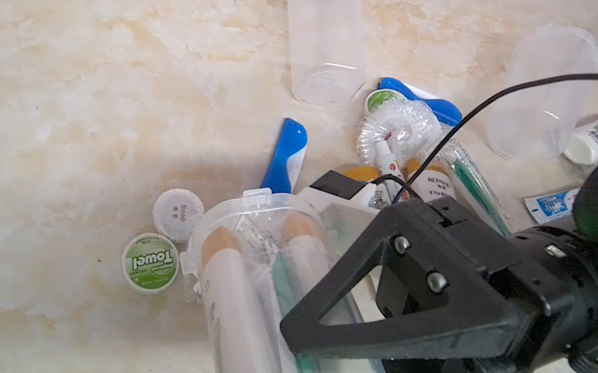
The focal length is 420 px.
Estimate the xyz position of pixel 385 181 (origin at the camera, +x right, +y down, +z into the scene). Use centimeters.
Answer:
(7.5, -0.5, 42.5)

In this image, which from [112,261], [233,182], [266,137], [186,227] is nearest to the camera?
[112,261]

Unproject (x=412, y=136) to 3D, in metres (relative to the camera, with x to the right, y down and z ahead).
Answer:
(0.106, -0.047, 0.456)

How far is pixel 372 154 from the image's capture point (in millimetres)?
444

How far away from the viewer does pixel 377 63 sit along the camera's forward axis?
1.746 ft

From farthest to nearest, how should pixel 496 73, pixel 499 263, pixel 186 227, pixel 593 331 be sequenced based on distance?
1. pixel 496 73
2. pixel 186 227
3. pixel 593 331
4. pixel 499 263

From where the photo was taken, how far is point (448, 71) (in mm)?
569

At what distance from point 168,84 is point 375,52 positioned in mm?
261

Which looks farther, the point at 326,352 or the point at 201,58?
the point at 201,58

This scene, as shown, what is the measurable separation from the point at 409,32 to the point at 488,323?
474mm

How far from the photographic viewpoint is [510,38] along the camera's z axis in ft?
2.111

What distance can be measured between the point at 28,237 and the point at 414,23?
52.2 cm

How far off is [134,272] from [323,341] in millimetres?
201

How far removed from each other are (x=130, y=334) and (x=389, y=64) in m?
0.411

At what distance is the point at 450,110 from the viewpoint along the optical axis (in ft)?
1.710

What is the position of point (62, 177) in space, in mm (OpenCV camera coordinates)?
(-203, -8, 322)

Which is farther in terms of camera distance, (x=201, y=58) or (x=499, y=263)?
(x=201, y=58)

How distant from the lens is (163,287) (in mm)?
318

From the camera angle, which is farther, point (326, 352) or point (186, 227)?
point (186, 227)

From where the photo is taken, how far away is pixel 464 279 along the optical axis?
181 millimetres

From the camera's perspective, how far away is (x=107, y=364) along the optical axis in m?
0.280

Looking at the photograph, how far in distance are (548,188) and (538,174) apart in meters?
0.016

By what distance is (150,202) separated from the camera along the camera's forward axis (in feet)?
1.133
